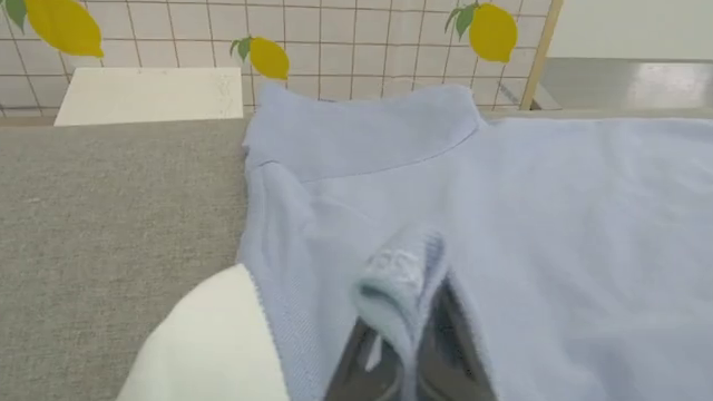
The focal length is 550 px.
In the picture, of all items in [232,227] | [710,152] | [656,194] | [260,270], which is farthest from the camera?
[710,152]

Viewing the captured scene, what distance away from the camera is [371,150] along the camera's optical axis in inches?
11.86

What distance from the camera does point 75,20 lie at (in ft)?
2.429

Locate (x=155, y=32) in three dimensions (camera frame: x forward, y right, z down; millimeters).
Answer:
(767, -268, -223)

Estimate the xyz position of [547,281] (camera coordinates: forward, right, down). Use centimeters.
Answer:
(23.0, 8.3, 3.5)

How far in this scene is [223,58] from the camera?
0.805 m

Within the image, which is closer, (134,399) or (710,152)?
(134,399)

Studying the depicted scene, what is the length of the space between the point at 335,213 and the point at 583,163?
15.2 centimetres

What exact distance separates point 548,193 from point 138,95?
24.56 inches

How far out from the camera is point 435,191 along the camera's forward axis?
0.897 feet

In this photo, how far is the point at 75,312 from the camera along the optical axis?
0.205m

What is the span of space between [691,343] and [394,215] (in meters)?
0.135

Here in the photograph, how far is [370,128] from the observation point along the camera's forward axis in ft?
1.056

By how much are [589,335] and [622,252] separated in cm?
6.2

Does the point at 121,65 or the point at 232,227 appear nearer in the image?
the point at 232,227

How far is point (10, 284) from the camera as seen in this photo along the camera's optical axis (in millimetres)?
215

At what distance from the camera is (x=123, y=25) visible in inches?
29.65

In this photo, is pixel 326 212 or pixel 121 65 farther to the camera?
pixel 121 65

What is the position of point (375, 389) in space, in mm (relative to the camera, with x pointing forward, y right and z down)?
(79, 3, 28)

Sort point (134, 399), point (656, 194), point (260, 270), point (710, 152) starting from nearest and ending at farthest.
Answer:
point (134, 399)
point (260, 270)
point (656, 194)
point (710, 152)

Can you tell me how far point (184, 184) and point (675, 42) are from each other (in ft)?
3.807

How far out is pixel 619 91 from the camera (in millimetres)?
1143

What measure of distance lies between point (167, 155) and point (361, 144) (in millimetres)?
103
